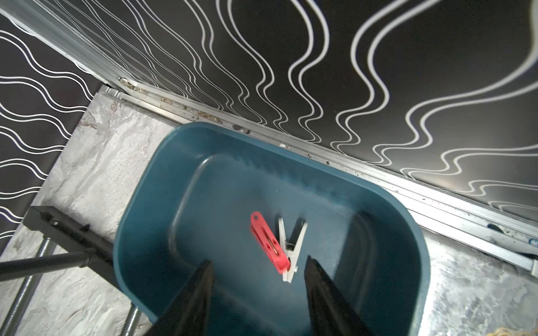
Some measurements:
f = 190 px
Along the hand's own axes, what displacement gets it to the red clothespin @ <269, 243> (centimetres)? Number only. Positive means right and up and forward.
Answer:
0.7, -6.7, 7.8
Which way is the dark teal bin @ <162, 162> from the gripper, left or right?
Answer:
left
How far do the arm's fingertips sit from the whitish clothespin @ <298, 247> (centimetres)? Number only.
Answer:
11.2
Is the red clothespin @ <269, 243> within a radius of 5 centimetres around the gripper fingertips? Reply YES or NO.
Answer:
NO
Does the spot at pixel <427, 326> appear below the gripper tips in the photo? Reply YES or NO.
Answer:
YES
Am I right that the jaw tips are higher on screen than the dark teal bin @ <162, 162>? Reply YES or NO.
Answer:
NO
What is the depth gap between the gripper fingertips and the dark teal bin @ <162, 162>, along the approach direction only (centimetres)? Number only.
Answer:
12.3
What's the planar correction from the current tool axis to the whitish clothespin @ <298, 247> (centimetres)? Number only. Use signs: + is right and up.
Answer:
3.7, -7.2
